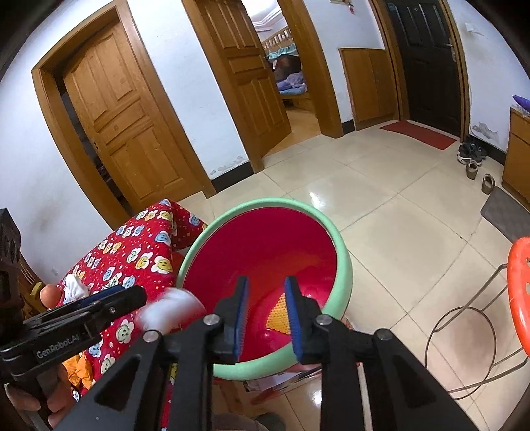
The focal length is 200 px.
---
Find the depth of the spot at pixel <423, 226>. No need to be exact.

76 cm

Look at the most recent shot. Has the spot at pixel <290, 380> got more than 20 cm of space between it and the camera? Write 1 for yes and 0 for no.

1

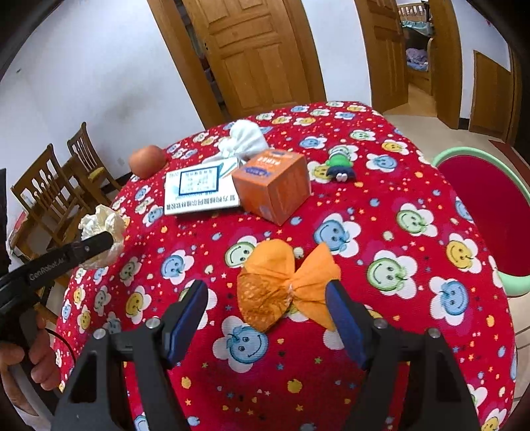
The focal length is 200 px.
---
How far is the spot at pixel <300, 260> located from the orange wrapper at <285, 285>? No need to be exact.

3 cm

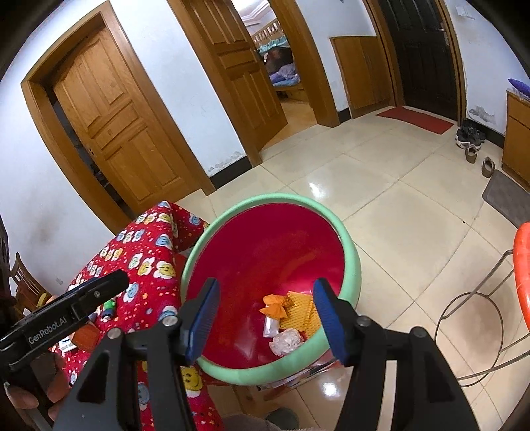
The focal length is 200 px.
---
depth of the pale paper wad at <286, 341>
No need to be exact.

34 cm

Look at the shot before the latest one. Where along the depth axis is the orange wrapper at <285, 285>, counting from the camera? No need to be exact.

12 cm

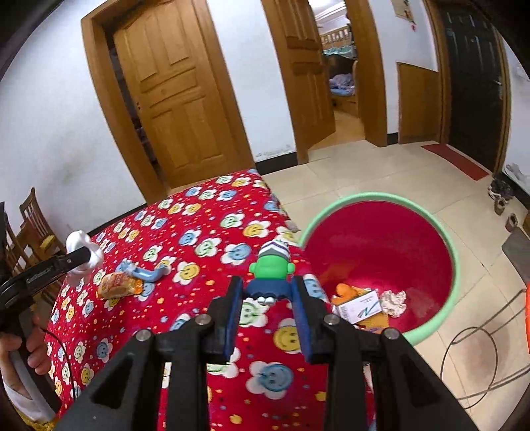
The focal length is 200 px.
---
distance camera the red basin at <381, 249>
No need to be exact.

35 cm

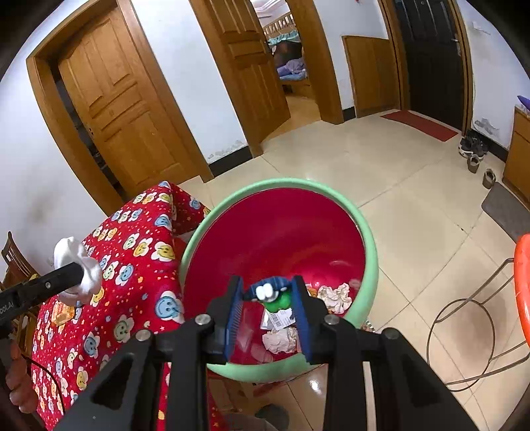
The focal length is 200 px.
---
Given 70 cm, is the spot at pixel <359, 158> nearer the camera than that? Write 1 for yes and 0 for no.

0

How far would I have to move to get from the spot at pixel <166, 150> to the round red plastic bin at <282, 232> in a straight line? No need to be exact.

158 cm

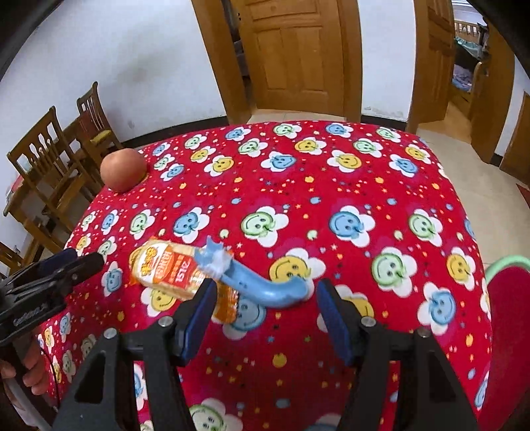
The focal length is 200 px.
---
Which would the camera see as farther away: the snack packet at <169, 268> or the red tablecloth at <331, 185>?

the red tablecloth

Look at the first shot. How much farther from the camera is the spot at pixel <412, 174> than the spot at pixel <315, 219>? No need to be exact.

79 cm

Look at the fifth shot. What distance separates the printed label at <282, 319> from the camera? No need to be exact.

35 cm

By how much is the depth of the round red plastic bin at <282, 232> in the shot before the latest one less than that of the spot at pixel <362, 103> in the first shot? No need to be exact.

126 cm

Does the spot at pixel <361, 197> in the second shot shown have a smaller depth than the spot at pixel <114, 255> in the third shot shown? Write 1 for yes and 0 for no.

1

